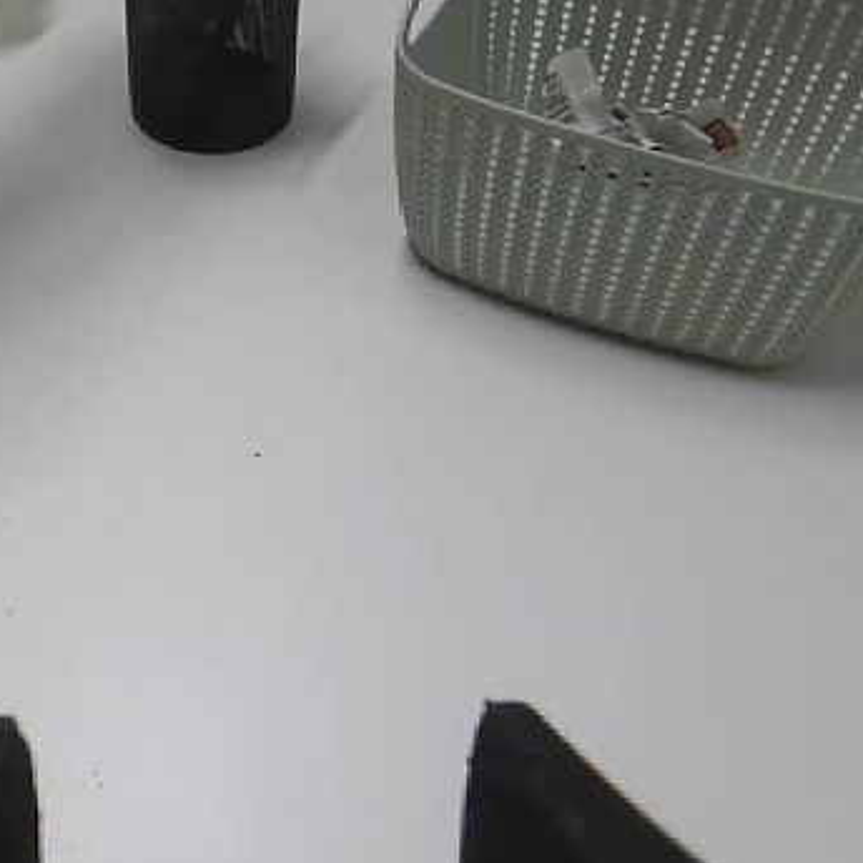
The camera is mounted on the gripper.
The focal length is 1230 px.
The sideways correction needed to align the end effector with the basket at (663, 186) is fifteen centimetres to the right.
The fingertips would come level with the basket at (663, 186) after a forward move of thirty-four centimetres.
